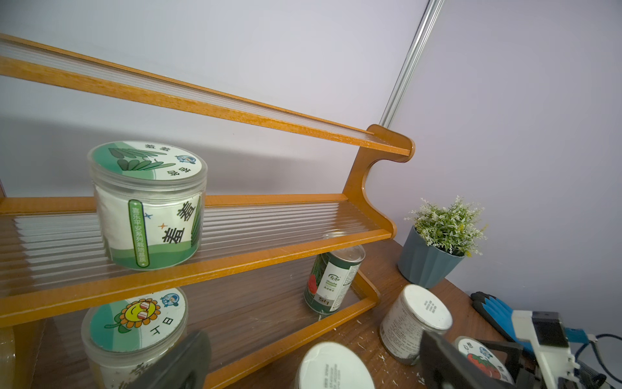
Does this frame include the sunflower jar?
yes

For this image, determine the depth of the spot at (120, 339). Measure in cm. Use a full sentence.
From where the picture was taken, the spot at (120, 339) is about 19.4 centimeters away.

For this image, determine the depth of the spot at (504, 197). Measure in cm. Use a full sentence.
From the lens, the spot at (504, 197) is about 56.6 centimeters away.

